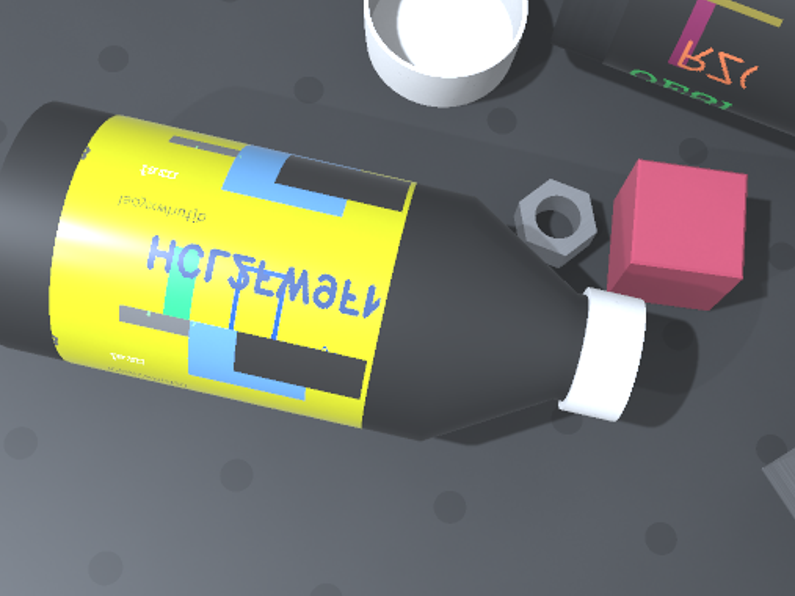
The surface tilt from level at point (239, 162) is 36 degrees.
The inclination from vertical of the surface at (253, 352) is 40 degrees.
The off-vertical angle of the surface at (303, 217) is 77 degrees.
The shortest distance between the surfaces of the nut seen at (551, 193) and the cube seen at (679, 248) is 0.6 cm.
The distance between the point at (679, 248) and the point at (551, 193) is 4.0 cm.
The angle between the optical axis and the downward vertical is 18 degrees.
